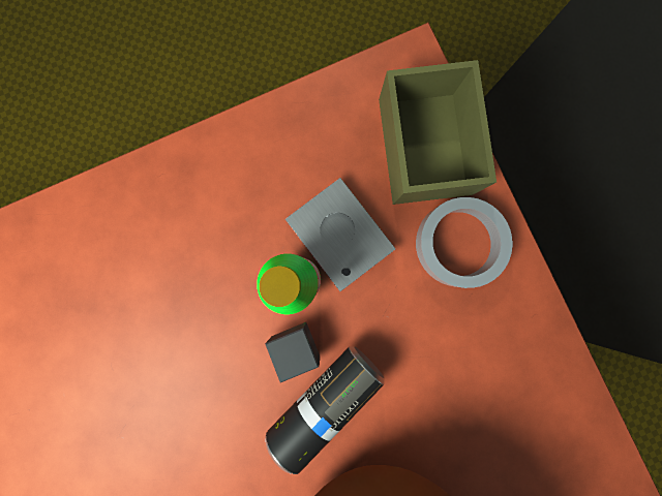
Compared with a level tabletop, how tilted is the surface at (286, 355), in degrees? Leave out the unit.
0
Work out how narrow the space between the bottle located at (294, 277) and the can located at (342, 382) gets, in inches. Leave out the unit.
2.6
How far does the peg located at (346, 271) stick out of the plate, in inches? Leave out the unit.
1.2
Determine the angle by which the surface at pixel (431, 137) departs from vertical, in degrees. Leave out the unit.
90
